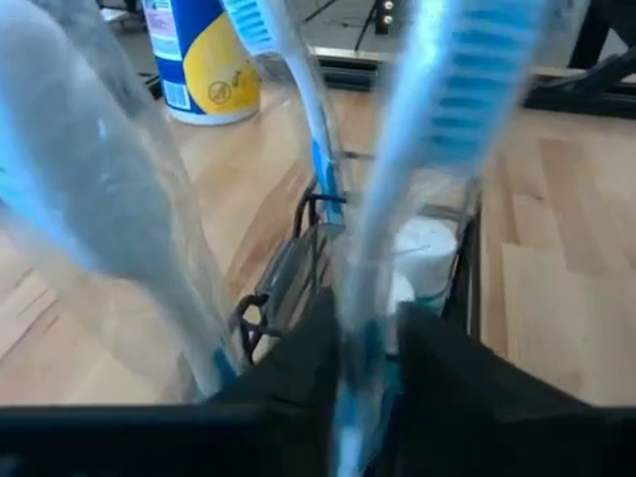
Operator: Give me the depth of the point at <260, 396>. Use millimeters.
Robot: It's about 61 mm away.
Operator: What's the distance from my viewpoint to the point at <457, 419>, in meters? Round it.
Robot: Estimated at 0.07 m.
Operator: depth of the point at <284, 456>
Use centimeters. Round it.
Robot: About 4 cm.
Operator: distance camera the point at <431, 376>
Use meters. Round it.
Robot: The depth is 0.08 m.
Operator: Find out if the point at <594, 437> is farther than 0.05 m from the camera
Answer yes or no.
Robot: no
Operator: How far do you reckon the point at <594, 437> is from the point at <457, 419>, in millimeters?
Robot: Somewhere around 31 mm.
